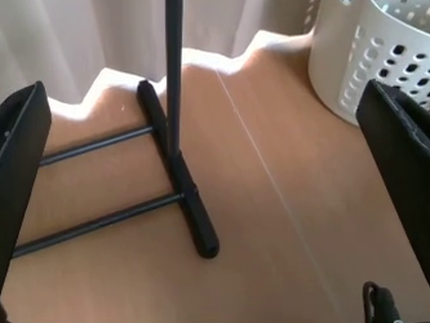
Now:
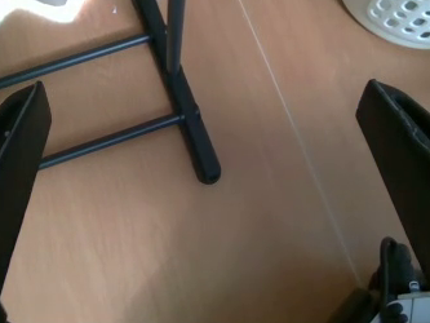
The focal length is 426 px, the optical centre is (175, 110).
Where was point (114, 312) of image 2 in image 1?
out of view
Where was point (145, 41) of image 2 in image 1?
[148, 132]
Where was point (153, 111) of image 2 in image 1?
[155, 191]
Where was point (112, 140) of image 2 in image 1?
[119, 217]
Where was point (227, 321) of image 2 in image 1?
out of view
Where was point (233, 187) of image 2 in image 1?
[231, 264]
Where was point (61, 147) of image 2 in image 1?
[72, 224]
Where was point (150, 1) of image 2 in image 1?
[153, 99]
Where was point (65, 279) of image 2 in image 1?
out of view
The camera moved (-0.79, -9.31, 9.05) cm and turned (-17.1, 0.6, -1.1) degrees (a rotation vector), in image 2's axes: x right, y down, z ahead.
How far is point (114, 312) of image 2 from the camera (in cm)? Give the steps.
Match in image 1: out of view, so can't triangulate
Estimated depth: about 64.9 cm
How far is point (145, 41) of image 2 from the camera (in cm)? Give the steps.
Match in image 1: (148, 132)
Lens distortion: small
Corrected for the turn = (148, 132) rotated by (17.1, -0.6, 1.1) degrees = (143, 2)
Disparity in y = 2 - 41 = -39 px
Pixels from centre = 2 - 110 = -108 px
Depth = (focal length * move down - pixels from centre * move ahead) / disparity = (426 * (-9.31) - (-108) * 9.05) / (-39) = (-3966.06 - (-977.4)) / (-39) = -2988.66 / (-39) = 76.6 cm
